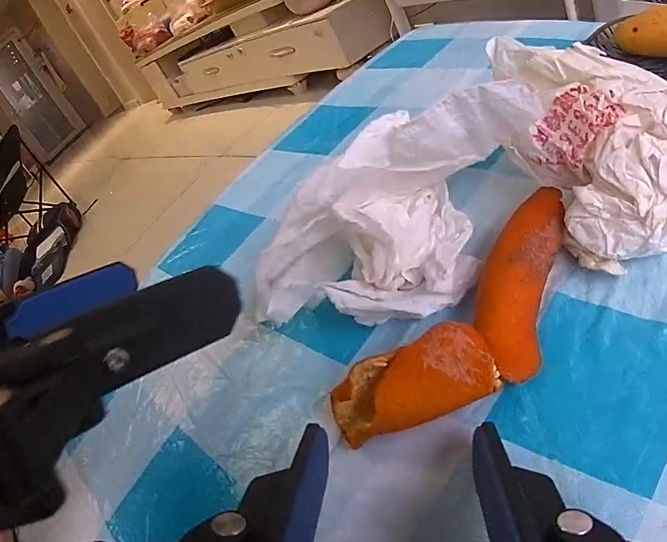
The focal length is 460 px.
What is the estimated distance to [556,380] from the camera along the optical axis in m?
0.122

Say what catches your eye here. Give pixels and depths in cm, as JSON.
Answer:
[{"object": "crumpled white bag", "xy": [385, 229], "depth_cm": 15.2}, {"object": "long orange peel", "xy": [519, 281], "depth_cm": 13.8}, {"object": "short curled peel", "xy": [423, 382], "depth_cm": 12.1}]

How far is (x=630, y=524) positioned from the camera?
8.3 centimetres

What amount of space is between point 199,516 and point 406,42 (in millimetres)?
388

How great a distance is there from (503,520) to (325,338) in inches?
4.25

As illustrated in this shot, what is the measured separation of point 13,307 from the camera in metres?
0.145

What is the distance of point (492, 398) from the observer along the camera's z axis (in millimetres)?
128

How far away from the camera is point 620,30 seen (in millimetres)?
221

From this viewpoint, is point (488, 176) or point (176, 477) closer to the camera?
point (176, 477)

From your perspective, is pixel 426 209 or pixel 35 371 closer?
pixel 35 371

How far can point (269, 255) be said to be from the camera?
0.486ft

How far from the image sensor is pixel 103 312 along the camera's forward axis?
0.291 ft

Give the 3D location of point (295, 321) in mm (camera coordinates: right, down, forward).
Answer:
(-16, 21, 188)

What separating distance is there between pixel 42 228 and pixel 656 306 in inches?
91.05

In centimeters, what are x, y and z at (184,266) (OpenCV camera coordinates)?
(-8.8, -0.4, 26.0)

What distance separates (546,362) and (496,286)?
2.9cm

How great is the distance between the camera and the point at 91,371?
7.9 cm

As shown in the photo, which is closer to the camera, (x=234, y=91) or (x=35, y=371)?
(x=35, y=371)
